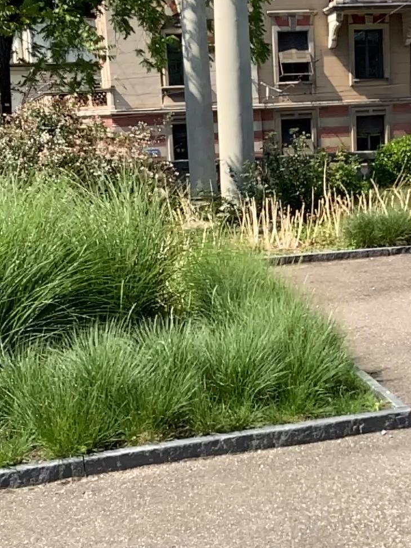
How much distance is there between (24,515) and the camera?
3672 mm

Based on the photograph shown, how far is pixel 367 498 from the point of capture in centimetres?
350

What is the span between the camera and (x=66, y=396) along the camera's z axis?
4225mm

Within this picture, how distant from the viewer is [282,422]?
4286 millimetres

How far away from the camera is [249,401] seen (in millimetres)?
4480

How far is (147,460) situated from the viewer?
13.6ft
